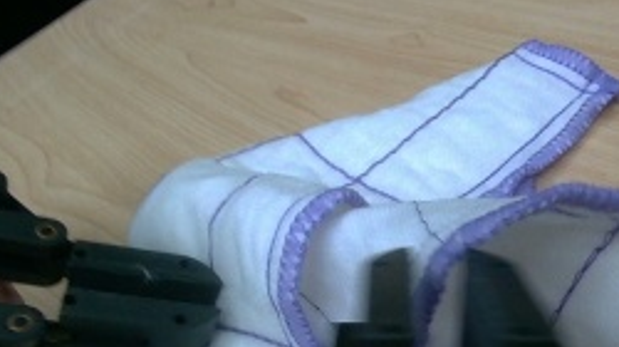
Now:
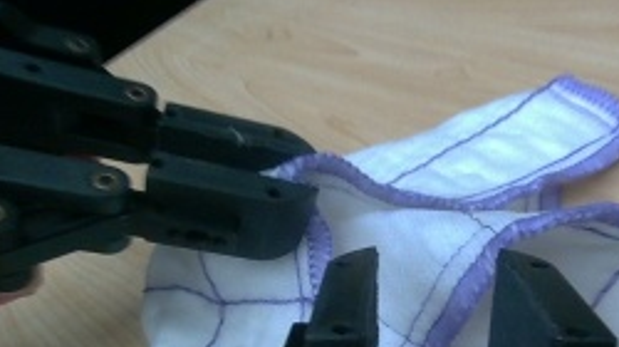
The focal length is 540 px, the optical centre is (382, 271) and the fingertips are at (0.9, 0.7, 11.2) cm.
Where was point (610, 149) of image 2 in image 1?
[579, 119]
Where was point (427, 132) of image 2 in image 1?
[390, 108]
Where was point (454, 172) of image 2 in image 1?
[423, 164]
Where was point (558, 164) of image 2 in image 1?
[526, 150]
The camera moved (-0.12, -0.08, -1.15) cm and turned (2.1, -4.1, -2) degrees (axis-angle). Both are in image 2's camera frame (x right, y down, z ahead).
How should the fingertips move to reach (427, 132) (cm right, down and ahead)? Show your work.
In image 1: (390, 108)
Lens distortion: small
With the camera's turn undone = (390, 108) rotated by (-2.1, 4.1, 2) degrees = (434, 130)
Disparity in x = 434 − 427 = 7 px, too small to triangulate
Depth ≈ 22.6 cm
Right of the camera = (x − centre x) × depth ÷ focal length = (427 − 382) × 22.6 ÷ 540 = 1.9 cm
Down from the camera = (y − centre y) × depth ÷ focal length = (132 − 271) × 22.6 ÷ 540 = -5.8 cm
From the fingertips = (right, down, depth) − fingertips = (1.9, -5.8, 22.6) − (0.9, 0.7, 11.2) = (1.0, -6.5, 11.4) cm
Between the fingers? no
